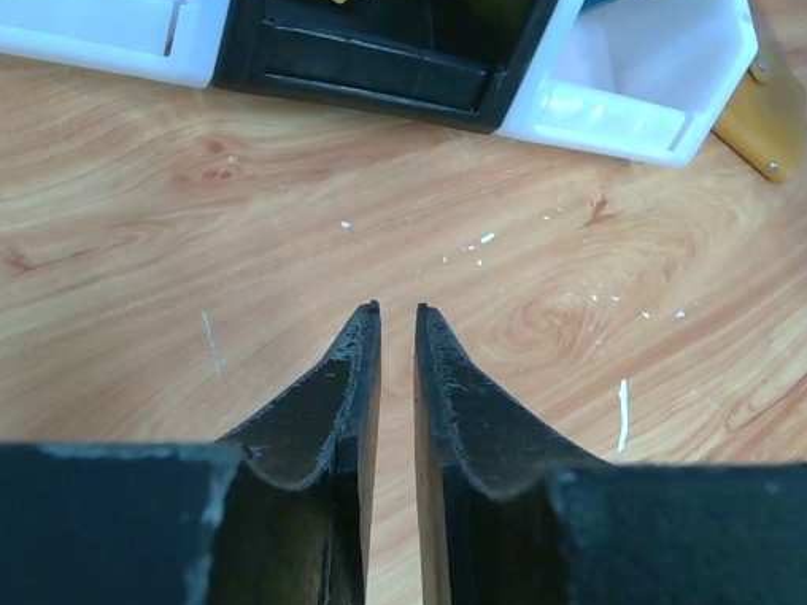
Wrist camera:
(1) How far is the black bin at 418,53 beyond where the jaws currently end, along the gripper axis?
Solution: about 13.7cm
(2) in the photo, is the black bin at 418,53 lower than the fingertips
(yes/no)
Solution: no
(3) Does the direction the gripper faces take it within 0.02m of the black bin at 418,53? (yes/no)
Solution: no
